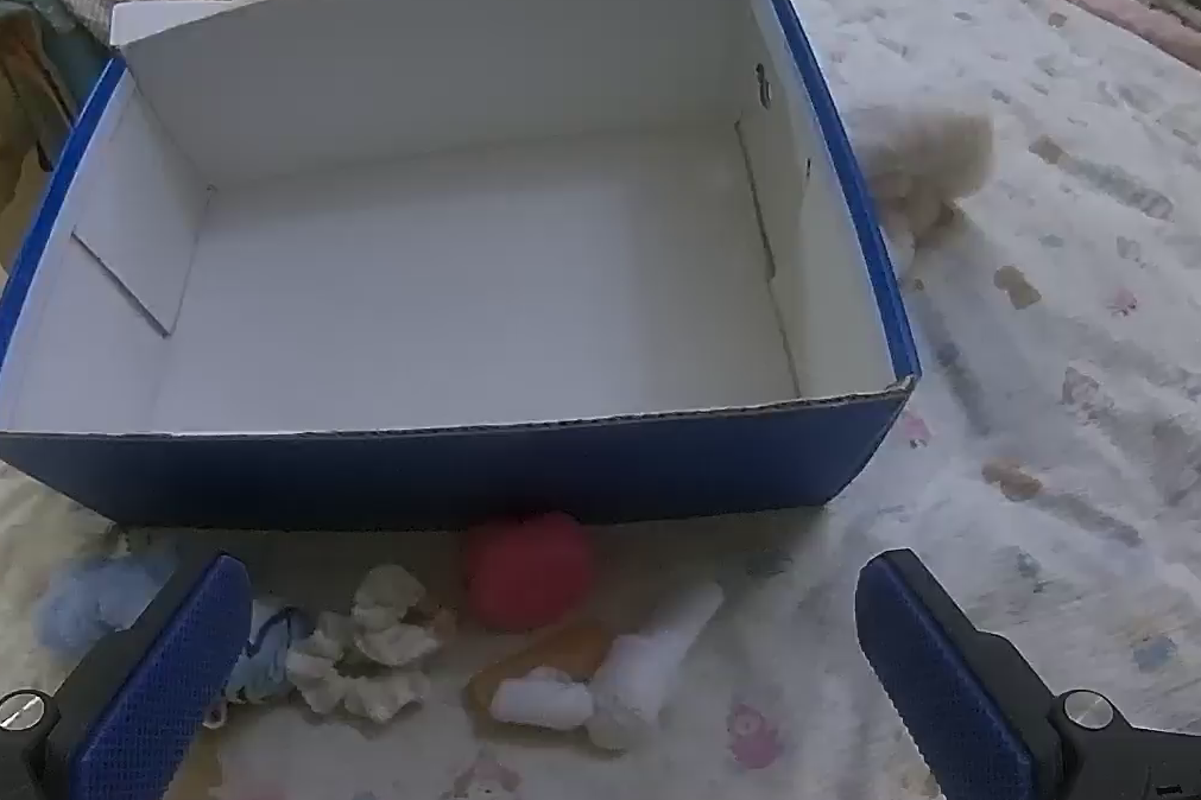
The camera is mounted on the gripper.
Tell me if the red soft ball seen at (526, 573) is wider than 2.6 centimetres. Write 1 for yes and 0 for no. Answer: 1
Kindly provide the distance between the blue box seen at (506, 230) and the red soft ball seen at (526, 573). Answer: Close to 18.3 centimetres.
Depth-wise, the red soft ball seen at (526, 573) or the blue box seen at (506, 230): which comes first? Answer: the red soft ball
